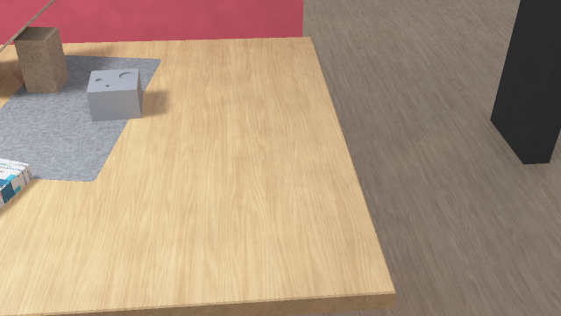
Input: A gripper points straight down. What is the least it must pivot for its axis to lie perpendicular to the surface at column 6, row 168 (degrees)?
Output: ~0°
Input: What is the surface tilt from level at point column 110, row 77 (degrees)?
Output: ~0°
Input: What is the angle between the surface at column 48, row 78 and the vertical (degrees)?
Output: ~0°
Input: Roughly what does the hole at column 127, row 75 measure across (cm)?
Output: ~2.7 centimeters
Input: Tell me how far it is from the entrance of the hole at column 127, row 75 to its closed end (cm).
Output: ~0.3 centimeters
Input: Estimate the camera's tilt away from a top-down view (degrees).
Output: ~55°
